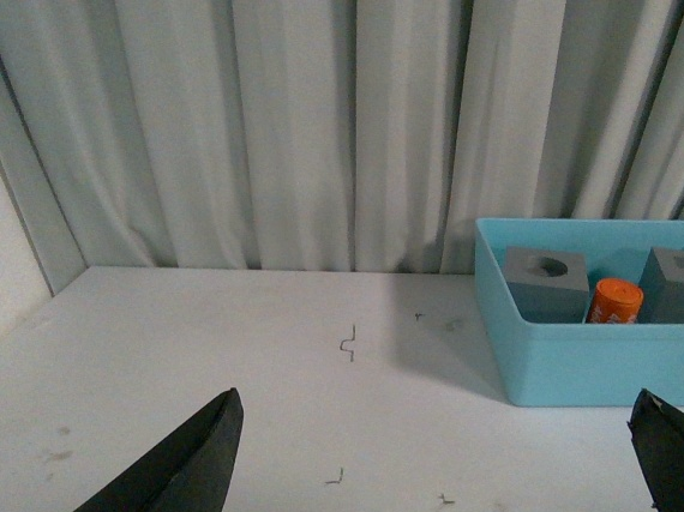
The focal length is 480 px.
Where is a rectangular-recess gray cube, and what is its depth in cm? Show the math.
Pixel: (547, 282)
Edges: (508, 284), (588, 284)
Span in pixels = 588 - 508 = 80 px
True span ~ 8.3 cm
Depth = focal length * true span / span in pixels = 480 * 8.3 / 80 = 49.8 cm
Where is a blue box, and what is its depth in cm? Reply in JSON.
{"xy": [553, 365], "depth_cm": 42.6}
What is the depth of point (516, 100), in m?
0.525
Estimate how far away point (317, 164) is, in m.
0.590
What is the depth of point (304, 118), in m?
0.552
